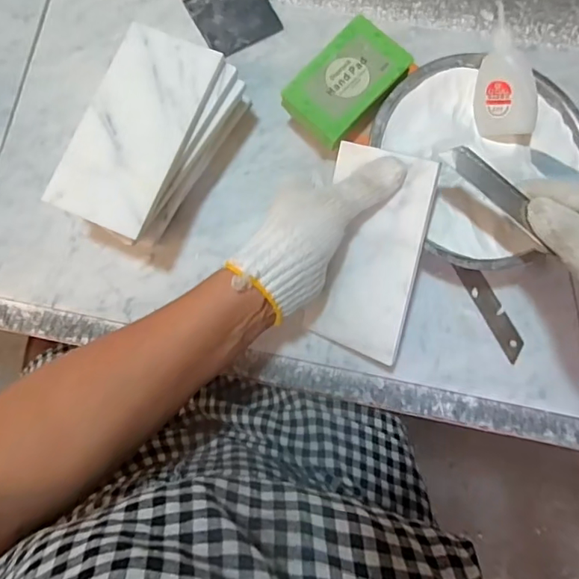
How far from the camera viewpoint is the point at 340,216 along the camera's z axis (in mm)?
341

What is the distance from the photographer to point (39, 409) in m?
0.310

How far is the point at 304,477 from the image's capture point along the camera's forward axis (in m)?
0.444

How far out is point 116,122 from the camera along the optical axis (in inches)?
13.81

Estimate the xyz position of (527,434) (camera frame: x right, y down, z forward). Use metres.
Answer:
(0.187, 0.106, 0.442)

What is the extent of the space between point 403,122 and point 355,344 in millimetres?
174

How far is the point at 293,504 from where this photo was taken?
0.286m

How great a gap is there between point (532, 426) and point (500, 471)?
896mm

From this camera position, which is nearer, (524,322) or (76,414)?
(76,414)

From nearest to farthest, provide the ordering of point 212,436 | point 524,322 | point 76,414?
point 76,414 → point 524,322 → point 212,436

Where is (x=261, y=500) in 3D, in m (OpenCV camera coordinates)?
(-0.015, 0.100, 0.287)

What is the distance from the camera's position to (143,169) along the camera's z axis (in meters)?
0.348

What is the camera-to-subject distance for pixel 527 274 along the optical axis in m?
0.421

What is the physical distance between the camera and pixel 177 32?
0.428m

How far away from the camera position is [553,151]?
386mm

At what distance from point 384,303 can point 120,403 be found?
186 millimetres

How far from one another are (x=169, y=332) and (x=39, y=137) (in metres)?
0.237

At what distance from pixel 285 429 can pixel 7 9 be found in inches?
17.91

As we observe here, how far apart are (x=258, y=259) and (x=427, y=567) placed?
0.177 metres

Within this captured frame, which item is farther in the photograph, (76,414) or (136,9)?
(136,9)

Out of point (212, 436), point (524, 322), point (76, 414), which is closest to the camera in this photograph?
point (76, 414)

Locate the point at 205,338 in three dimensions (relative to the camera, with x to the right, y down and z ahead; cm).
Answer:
(-5.3, 2.6, 33.9)
